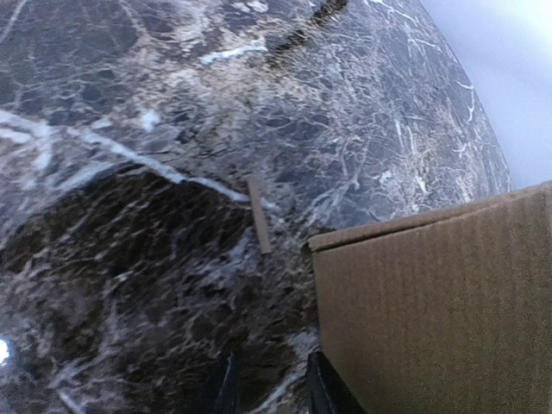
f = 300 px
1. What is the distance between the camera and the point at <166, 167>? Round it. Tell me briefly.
Looks like 10 centimetres.
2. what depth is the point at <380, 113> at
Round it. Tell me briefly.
The camera is 19 centimetres from the point at <380, 113>.
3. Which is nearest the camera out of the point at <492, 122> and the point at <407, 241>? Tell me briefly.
The point at <407, 241>, it seems.
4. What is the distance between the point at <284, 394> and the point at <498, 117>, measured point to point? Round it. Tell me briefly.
Somewhere around 60 centimetres.
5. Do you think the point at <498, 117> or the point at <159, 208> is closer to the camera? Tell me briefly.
I'd say the point at <159, 208>.
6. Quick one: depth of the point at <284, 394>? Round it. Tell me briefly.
10 centimetres from the camera.
